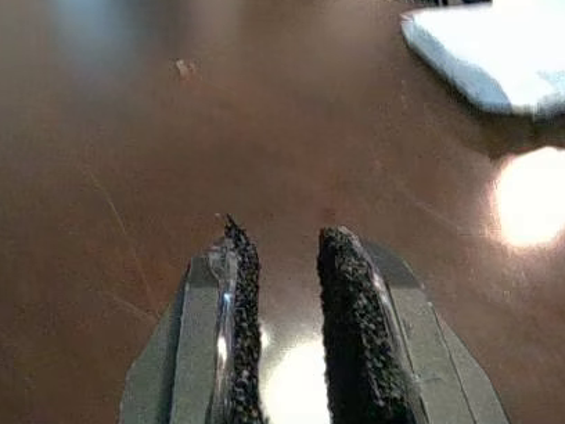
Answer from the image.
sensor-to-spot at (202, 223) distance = 280 mm
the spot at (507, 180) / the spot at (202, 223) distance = 175 mm
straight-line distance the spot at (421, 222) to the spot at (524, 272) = 52 mm
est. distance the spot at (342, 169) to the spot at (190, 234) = 104 mm
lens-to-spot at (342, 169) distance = 328 mm
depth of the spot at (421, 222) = 293 mm
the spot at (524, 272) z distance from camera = 268 mm
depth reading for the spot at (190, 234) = 272 mm
